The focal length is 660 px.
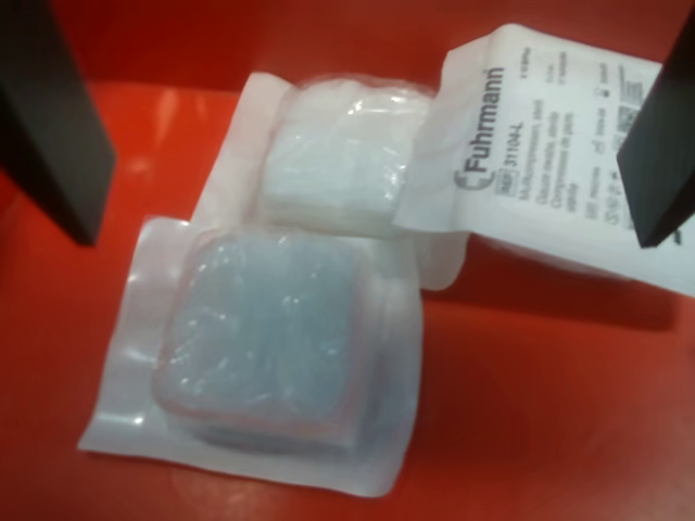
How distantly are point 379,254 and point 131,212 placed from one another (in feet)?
0.294

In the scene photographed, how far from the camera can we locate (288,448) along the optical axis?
17.1 centimetres

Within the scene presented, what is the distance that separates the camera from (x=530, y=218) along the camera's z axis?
0.164m

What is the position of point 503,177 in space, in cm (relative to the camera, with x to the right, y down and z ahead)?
(3.9, -1.9, 16.8)

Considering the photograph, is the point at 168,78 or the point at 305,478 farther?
the point at 168,78

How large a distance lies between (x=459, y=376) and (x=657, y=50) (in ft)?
0.349

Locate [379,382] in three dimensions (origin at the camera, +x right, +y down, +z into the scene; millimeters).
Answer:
(8, 34, 173)

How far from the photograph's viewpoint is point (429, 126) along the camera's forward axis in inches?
7.38

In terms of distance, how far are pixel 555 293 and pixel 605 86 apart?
5.8 centimetres

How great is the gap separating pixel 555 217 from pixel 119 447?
5.06 inches

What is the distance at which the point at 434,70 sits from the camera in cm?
21.0

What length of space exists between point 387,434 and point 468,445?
21 millimetres

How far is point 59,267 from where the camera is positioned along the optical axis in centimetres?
21.3

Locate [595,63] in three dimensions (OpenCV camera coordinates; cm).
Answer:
(6.9, -5.3, 18.6)

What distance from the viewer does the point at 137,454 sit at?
0.177m

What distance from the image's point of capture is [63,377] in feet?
0.633

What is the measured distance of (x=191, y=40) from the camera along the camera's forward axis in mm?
229

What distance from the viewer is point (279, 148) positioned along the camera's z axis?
0.633 ft

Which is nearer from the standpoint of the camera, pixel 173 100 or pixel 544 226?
pixel 544 226

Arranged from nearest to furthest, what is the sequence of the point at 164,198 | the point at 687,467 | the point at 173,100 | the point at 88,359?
the point at 687,467
the point at 88,359
the point at 164,198
the point at 173,100

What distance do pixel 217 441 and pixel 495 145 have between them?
106mm

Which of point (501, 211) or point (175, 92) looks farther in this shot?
point (175, 92)

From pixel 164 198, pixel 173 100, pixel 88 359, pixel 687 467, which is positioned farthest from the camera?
pixel 173 100
